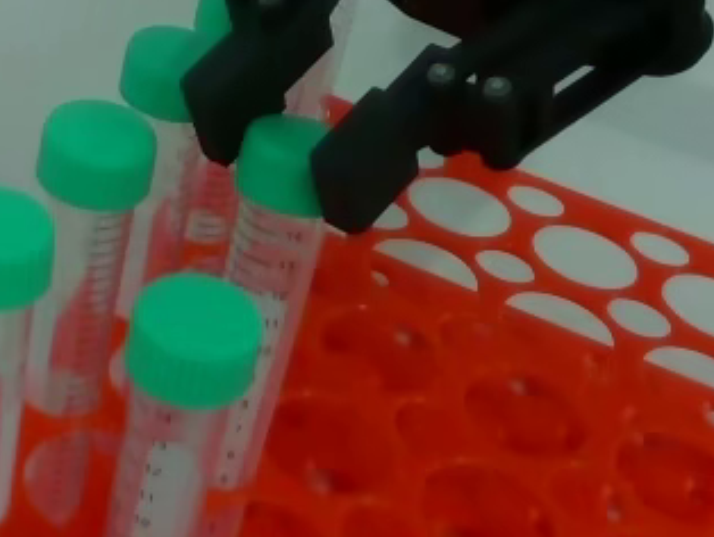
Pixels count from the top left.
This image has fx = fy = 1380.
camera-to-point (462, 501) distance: 294 millimetres.
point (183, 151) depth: 282 millimetres.
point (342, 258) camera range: 360 millimetres.
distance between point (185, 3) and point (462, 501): 310 millimetres.
